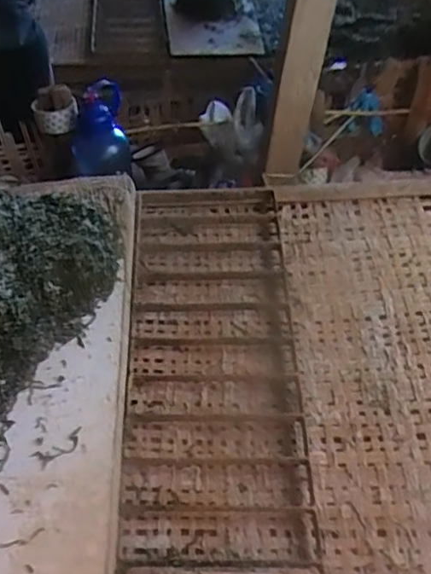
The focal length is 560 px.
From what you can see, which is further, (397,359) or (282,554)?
(397,359)

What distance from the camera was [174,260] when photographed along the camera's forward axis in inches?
35.79

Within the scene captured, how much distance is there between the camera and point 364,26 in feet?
6.830

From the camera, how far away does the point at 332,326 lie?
84.4 cm

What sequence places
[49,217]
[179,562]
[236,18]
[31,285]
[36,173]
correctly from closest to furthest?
1. [179,562]
2. [31,285]
3. [49,217]
4. [36,173]
5. [236,18]

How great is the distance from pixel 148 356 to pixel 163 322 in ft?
0.203

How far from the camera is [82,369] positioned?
0.724 meters

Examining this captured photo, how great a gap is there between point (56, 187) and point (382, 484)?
672 mm

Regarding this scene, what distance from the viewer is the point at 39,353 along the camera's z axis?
718 millimetres

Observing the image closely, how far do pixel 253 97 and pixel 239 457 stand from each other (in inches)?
29.70

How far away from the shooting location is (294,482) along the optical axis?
2.273 ft

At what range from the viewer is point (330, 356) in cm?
81.4

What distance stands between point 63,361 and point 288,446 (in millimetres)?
315

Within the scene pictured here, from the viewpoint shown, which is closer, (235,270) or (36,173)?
(235,270)

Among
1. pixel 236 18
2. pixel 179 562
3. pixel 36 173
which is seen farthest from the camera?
pixel 236 18

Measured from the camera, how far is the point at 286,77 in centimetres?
96.8

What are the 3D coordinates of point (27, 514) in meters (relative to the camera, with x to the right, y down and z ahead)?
(-0.210, 0.255, 0.599)

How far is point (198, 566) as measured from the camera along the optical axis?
1.950 ft

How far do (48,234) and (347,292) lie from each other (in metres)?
0.453

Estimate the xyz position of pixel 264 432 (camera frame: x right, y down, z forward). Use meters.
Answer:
(0.064, 0.193, 0.738)

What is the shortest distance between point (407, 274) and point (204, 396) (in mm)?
370

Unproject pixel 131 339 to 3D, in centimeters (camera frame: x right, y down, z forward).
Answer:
(-11.9, 7.5, 78.9)

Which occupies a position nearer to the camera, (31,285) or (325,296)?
(31,285)
